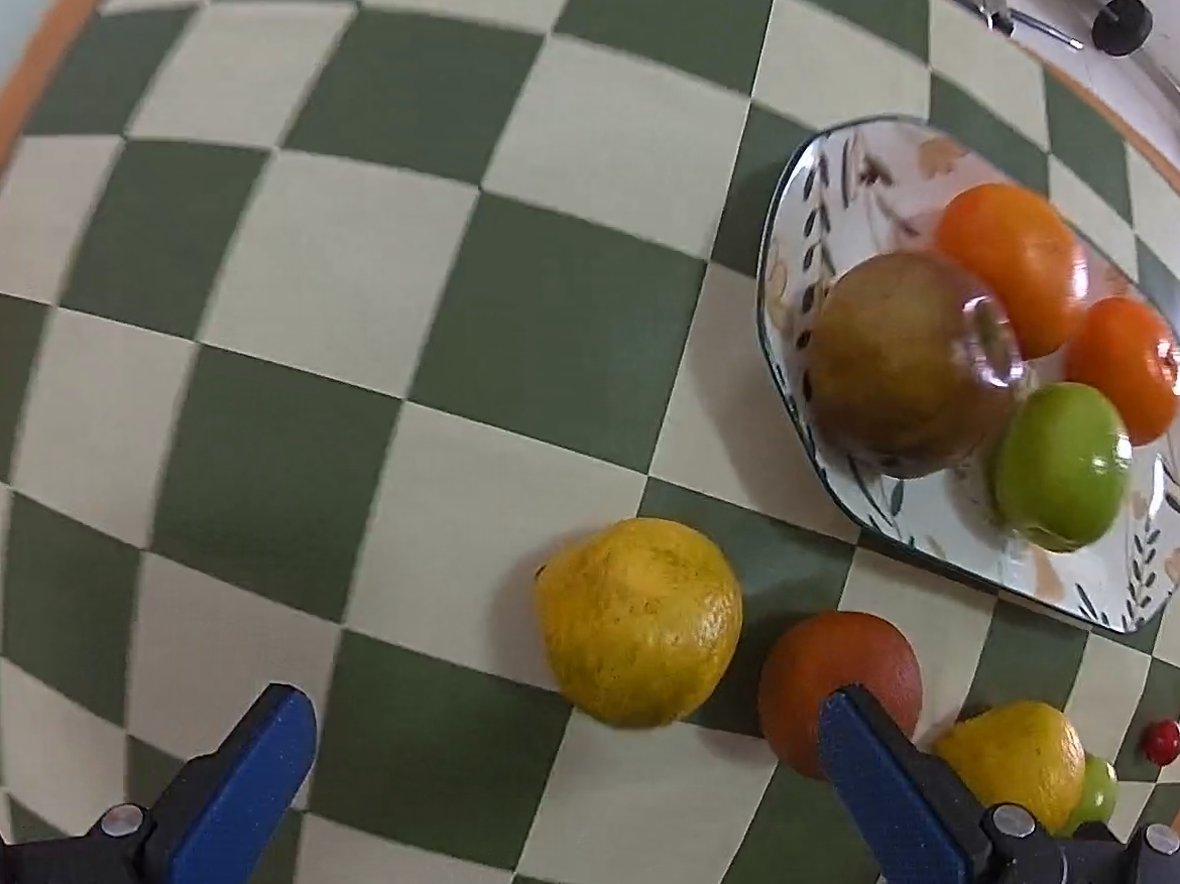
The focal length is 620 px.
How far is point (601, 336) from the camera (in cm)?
19.2
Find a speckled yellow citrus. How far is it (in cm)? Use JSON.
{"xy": [639, 608], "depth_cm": 14.5}
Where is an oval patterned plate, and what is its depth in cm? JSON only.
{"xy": [863, 190], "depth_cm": 18.2}
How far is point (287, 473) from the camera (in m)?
0.19
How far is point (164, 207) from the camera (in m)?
0.18
